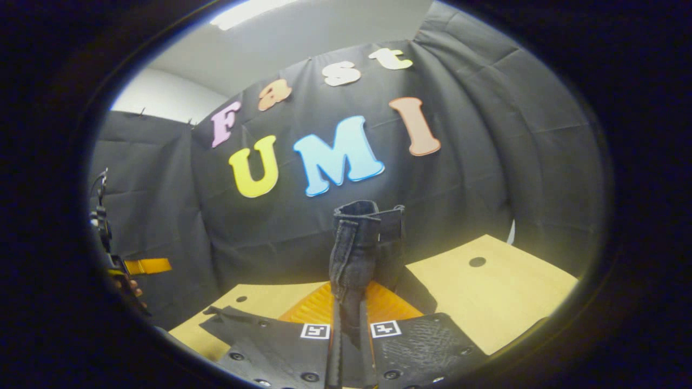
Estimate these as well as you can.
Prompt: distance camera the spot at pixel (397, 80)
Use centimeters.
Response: 61.9 cm

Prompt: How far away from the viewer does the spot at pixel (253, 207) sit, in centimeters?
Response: 75.3 cm

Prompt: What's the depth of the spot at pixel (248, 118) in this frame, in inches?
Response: 29.7 in

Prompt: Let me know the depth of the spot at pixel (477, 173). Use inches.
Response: 23.2 in

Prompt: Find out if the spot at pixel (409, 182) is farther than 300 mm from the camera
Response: Yes

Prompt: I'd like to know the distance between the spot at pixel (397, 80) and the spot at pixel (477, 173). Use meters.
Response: 0.616 m

